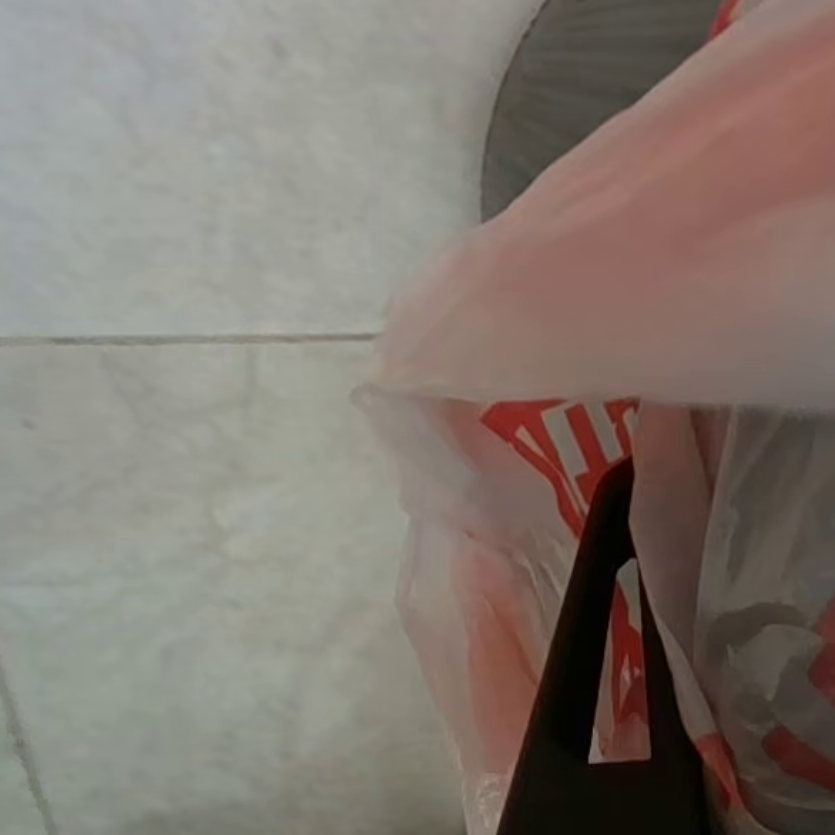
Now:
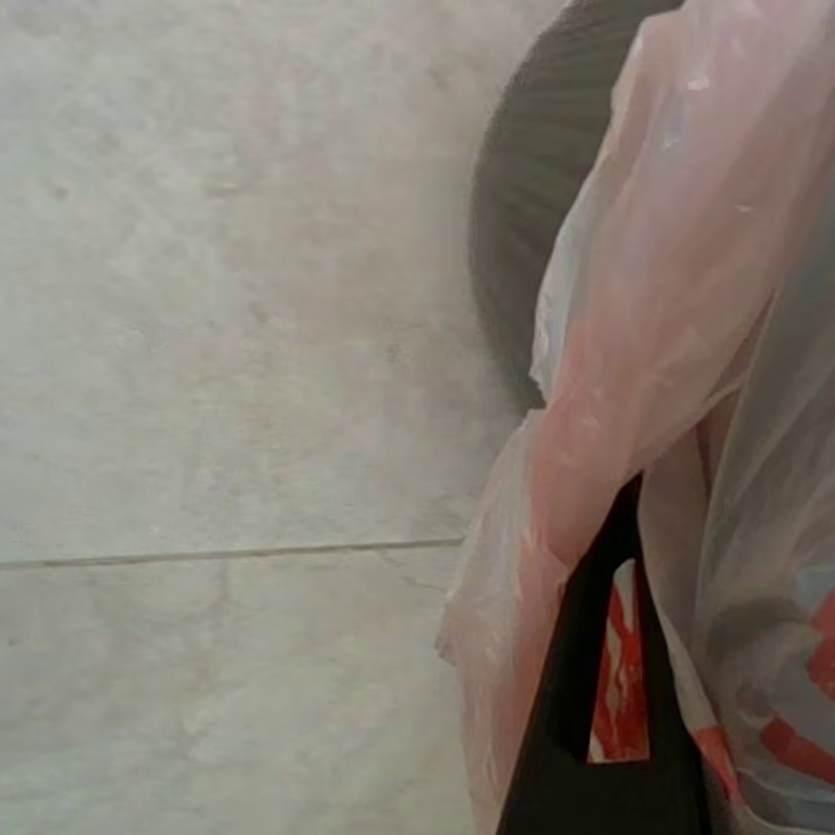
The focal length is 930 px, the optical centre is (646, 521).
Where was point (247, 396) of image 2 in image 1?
[268, 154]
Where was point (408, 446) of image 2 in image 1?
[453, 222]
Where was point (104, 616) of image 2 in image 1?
[124, 400]
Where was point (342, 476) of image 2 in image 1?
[379, 254]
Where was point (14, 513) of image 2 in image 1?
[16, 281]
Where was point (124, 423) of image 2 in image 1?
[130, 181]
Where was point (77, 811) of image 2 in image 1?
[113, 600]
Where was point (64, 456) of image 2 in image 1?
[65, 217]
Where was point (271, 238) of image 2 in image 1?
out of view
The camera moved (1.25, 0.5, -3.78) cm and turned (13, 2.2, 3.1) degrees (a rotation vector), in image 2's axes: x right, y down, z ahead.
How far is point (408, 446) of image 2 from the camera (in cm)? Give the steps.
In image 1: (453, 222)
Lens distortion: small
With the camera's turn undone = (453, 222) rotated by (-13, -2.2, -3.1) degrees = (415, 452)
Shift in x = 415 - 408 = 7 px, too small to triangulate
Depth by eye ≈ 39.3 cm
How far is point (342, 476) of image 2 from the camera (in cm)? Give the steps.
In image 1: (379, 254)
Lens distortion: small
With the camera's turn undone = (379, 254) rotated by (-13, -2.2, -3.1) degrees = (342, 485)
Shift in y = 485 - 476 = 9 px, too small to triangulate
Depth by eye ≈ 38.8 cm
